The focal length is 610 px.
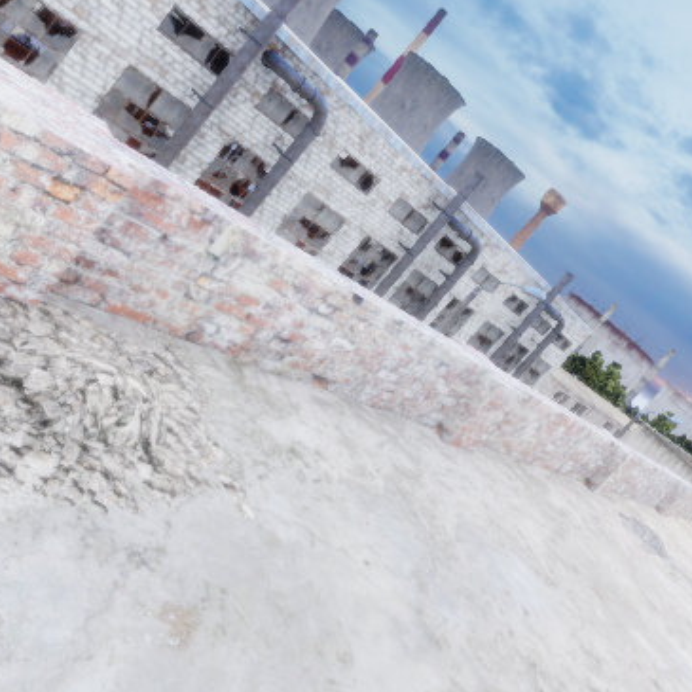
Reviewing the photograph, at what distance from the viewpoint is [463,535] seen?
444 centimetres

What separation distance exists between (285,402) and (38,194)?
200 centimetres

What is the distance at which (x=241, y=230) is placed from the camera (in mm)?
3548

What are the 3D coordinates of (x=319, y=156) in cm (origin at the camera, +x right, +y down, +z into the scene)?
(-108, -844, 2623)

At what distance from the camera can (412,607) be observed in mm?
3247

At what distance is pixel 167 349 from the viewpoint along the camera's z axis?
143 inches

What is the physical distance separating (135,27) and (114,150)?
2035 centimetres

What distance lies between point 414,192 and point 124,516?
29241mm

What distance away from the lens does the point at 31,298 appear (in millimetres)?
3038

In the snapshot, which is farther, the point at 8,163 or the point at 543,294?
the point at 543,294

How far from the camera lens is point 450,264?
34.9 metres

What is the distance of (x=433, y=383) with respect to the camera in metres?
5.53

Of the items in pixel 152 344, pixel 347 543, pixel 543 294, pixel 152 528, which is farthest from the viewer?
pixel 543 294

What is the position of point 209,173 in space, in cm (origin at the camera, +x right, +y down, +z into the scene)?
(-873, -1145, 3983)

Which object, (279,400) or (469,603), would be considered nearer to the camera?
(469,603)

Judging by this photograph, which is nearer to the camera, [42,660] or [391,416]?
[42,660]

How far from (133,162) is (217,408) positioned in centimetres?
137

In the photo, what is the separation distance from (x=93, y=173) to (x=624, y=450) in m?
8.67

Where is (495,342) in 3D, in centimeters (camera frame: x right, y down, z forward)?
(1084, -43, 4260)

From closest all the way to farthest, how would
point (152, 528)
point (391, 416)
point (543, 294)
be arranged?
point (152, 528), point (391, 416), point (543, 294)

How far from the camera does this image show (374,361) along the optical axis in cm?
491

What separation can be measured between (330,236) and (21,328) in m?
27.3

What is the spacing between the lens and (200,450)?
306cm
